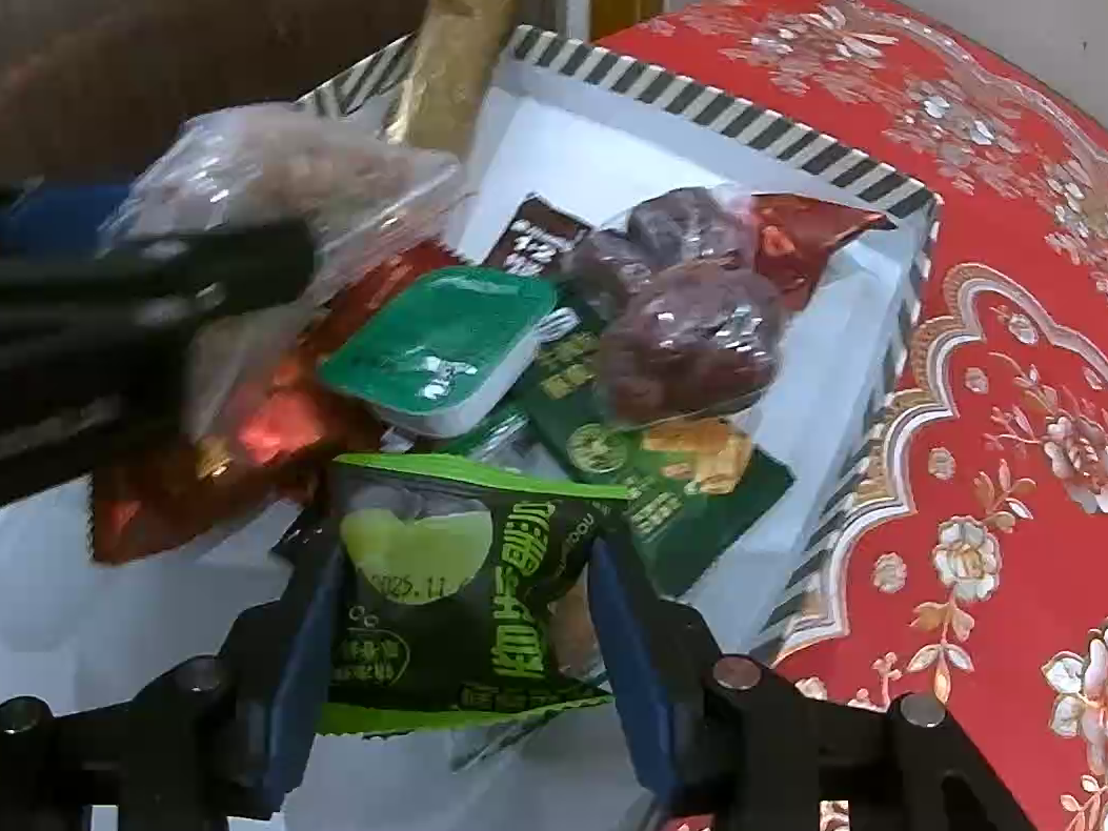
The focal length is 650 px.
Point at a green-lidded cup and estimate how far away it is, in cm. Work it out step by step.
Location: (441, 345)
Edge pixels: (377, 416), (518, 275)
Apparent span = √((518 − 377)² + (416 − 275)²) = 199 px
Physical span ≈ 4.9 cm
Distance from the camera = focal length × physical span / apparent span = 650 × 4.9 / 199 = 16.0 cm
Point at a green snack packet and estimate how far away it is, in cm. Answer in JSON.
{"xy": [456, 598], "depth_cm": 10.4}
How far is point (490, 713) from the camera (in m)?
0.100
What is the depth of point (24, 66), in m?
0.297
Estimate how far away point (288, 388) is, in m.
0.147
